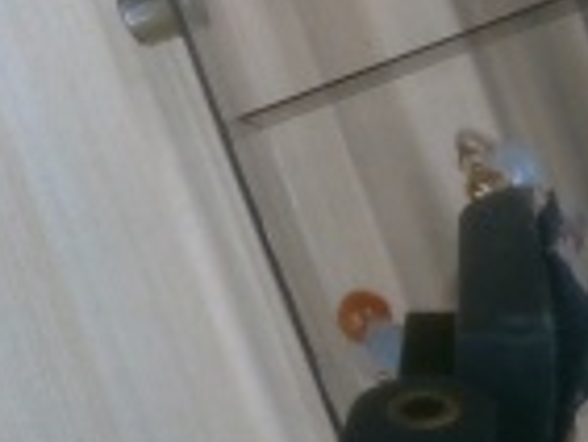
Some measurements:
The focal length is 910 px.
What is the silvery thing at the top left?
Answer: It is a short, shiny metal cylinder that looks like a knob or standoff.
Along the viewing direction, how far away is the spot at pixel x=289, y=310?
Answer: 7.9 inches
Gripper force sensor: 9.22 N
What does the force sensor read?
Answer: The gripper force sensor reads 9.22 N.
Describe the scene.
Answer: The blurry, tilted view shows a pale, streaked surface like light wood, crossed by thin dark lines that meet at a corner. A dark piece of hardware, probably part of the gripper, fills the lower right. Small shiny, orange and pale blue bits show near it, and a metallic cylinder is at the top left.
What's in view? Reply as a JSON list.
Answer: ["pale wood-like surface", "thin dark lines", "silvery metal cylinder", "round orange object", "pale blue pieces", "gold-coloured metal bit", "dark gripper hardware"]
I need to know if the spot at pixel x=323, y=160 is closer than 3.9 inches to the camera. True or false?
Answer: false
